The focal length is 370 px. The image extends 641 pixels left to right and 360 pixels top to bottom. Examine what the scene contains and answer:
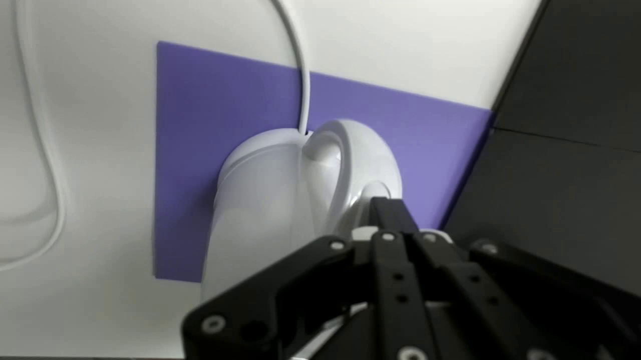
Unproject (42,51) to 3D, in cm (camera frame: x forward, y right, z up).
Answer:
(28.1, -21.4, 9.9)

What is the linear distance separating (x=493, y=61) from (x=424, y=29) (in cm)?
6.9

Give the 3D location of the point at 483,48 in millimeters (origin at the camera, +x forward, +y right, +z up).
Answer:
(307, 134, 111)

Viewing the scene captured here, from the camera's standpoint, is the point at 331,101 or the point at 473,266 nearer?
the point at 473,266

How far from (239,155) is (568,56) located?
0.963 ft

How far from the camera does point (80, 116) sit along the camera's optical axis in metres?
0.31

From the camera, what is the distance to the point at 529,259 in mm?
116

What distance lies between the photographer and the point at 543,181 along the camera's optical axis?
37.7 centimetres

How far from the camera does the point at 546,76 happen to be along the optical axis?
32.0 cm

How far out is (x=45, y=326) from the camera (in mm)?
436

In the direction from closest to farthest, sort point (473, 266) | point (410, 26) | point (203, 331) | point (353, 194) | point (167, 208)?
point (203, 331) < point (473, 266) < point (353, 194) < point (410, 26) < point (167, 208)

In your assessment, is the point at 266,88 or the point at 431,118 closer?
the point at 266,88

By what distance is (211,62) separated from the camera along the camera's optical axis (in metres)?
0.29

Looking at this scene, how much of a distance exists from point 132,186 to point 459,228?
1.104ft

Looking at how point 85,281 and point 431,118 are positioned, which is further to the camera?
point 85,281

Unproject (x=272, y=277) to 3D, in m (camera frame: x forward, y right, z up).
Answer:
(0.103, -0.014, -0.027)

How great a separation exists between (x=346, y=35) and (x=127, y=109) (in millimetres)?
191

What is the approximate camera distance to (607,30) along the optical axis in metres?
0.30

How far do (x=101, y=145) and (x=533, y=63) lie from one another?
1.250 ft

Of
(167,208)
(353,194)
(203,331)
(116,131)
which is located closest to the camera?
(203,331)

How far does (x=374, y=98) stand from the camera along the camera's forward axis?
1.054 ft

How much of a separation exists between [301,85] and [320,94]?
0.059ft

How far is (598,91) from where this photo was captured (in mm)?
330
